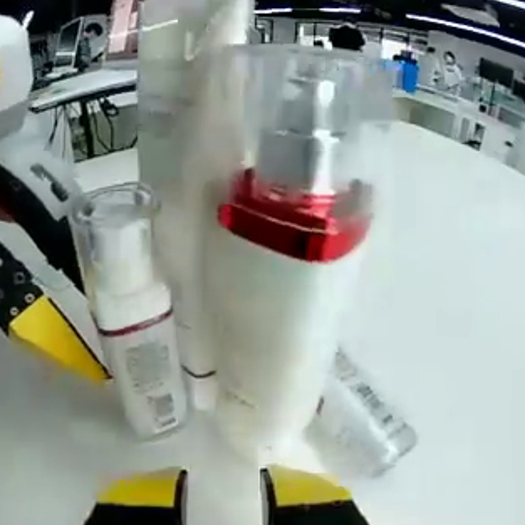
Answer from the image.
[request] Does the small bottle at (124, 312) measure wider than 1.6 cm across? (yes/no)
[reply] Yes
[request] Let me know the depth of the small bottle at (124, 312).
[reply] The camera is 11.4 cm from the small bottle at (124, 312).
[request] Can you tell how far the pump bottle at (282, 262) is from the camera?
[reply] Roughly 8.5 cm from the viewpoint.
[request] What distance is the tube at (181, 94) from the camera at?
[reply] About 8.9 cm from the camera.
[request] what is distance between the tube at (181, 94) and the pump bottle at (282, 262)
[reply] About 5.8 cm.
